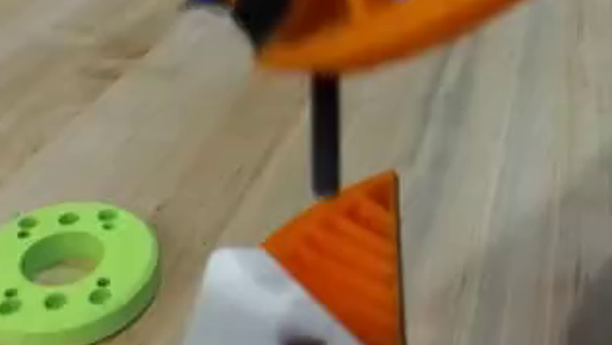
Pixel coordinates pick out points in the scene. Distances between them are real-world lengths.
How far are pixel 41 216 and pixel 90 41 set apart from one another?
0.227m

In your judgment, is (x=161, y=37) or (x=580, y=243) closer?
(x=580, y=243)

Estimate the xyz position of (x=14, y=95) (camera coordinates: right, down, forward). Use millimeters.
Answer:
(-198, -53, 515)

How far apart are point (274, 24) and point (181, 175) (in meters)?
0.354

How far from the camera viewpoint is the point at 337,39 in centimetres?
9.1

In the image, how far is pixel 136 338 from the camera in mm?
351

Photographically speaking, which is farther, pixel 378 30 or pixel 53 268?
pixel 53 268

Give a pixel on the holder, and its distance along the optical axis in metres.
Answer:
(126, 266), 0.363 metres

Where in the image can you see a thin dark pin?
(324, 140)

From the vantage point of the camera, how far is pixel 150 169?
45.2cm

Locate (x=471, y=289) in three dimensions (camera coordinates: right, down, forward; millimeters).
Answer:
(89, 63, 372)

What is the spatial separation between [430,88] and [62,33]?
29.4 centimetres

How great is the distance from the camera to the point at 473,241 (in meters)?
0.402

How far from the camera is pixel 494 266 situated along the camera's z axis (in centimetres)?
38.6

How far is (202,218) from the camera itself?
1.367ft

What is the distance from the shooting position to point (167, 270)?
385 mm

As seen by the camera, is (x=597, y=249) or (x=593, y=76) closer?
(x=597, y=249)

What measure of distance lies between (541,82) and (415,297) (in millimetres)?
256

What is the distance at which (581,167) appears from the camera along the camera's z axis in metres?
0.457
